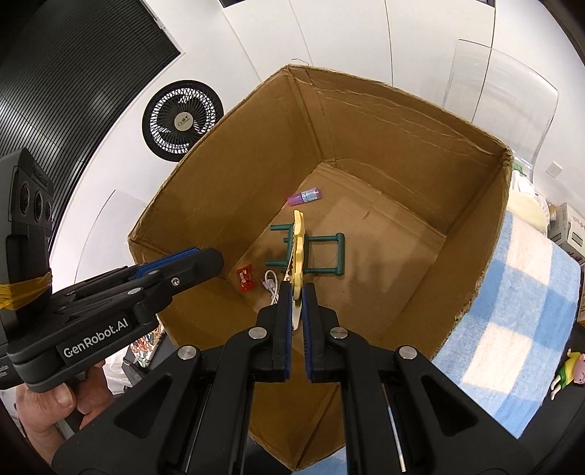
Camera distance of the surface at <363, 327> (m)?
0.285
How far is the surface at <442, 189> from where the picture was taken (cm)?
23.0
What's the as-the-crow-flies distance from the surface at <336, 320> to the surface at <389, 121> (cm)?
22.2
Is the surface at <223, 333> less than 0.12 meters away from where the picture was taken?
No
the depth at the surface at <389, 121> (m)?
0.214
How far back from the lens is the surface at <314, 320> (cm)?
8.6
